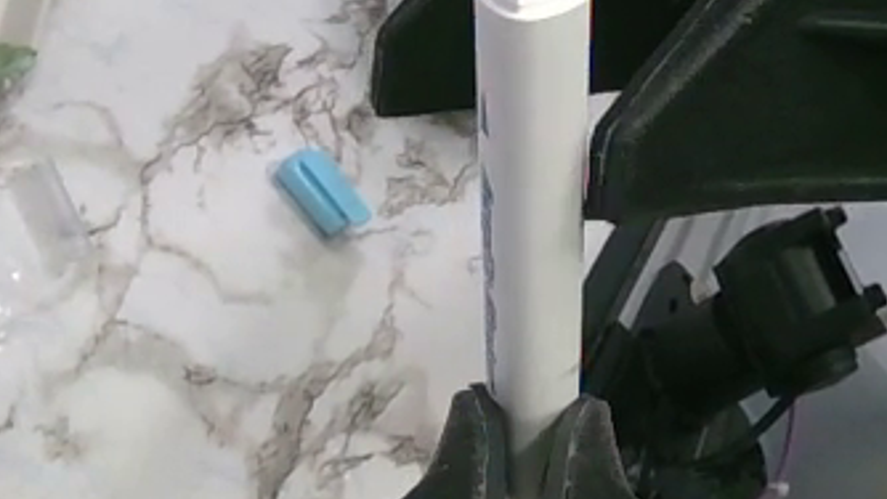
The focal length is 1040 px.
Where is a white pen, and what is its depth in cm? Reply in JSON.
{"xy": [529, 6], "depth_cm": 10.6}
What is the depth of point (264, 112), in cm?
49.5
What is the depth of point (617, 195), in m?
0.122
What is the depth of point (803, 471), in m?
0.708
